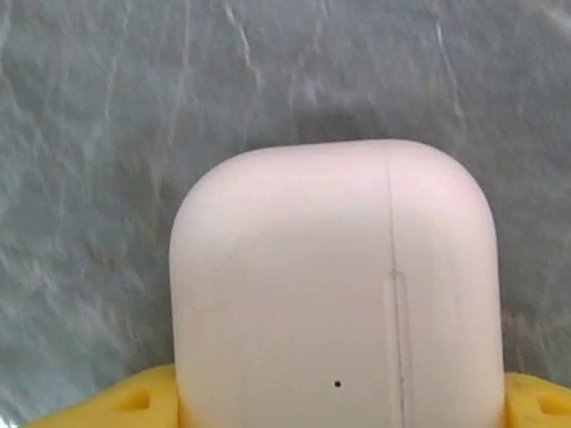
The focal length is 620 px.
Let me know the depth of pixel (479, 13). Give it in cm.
Approx. 9.4 cm
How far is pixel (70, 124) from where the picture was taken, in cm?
Approx. 9.9 cm
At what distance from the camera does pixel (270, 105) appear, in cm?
Approx. 9.7 cm
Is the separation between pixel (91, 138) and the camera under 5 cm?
No
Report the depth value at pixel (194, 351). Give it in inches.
Approx. 3.2 in
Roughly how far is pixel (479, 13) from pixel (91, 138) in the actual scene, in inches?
Approx. 2.5 in
